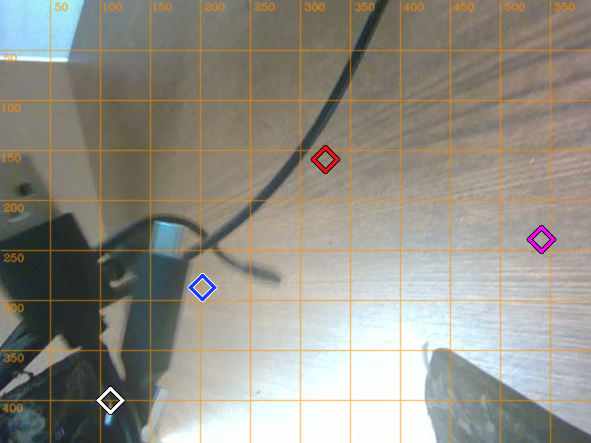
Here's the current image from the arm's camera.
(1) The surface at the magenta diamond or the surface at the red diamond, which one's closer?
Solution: The surface at the magenta diamond
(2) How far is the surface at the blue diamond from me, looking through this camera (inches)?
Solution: 18.7 inches
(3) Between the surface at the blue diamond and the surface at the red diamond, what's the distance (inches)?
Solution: 10.6 inches
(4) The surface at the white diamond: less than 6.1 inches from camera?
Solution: Yes
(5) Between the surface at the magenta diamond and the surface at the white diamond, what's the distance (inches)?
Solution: 7.0 inches
